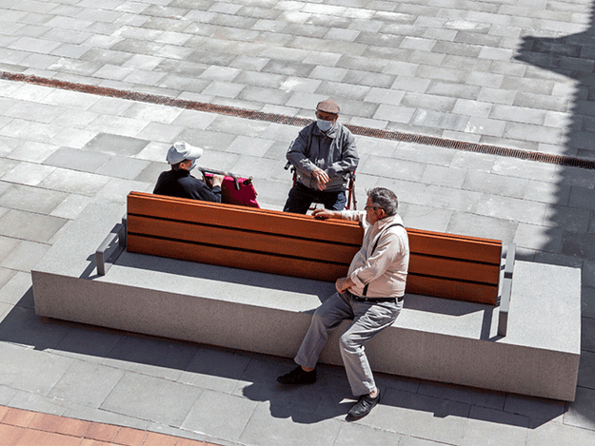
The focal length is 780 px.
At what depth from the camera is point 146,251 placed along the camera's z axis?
6.61m

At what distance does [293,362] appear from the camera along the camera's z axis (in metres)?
6.34

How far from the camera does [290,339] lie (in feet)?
20.4

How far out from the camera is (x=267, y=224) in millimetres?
6202

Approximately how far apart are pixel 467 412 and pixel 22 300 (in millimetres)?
4017

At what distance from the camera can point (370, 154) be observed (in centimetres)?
964

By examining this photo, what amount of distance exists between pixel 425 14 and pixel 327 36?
2.07 m

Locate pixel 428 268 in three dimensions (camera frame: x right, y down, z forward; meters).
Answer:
(1.01, 0.35, 5.98)

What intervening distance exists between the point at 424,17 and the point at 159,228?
29.4ft

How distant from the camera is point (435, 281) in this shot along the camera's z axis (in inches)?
237

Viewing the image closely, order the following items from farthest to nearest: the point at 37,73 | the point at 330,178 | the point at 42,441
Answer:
the point at 37,73 → the point at 330,178 → the point at 42,441

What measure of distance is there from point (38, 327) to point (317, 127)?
2.98 m

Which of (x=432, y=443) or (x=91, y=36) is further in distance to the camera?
(x=91, y=36)

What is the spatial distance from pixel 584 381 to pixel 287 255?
8.32 ft

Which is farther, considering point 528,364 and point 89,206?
point 89,206

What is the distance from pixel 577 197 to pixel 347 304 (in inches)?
161

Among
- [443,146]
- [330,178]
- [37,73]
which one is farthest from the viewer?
[37,73]

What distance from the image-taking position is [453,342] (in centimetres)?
580

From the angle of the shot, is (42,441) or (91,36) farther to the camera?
(91,36)

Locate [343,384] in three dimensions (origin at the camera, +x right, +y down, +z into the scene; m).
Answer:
(0.36, 1.27, 6.11)

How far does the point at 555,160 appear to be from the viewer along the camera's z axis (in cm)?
950

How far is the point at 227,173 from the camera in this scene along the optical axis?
7002 mm

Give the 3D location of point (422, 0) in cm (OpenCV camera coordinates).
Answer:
(234, -417, 1462)
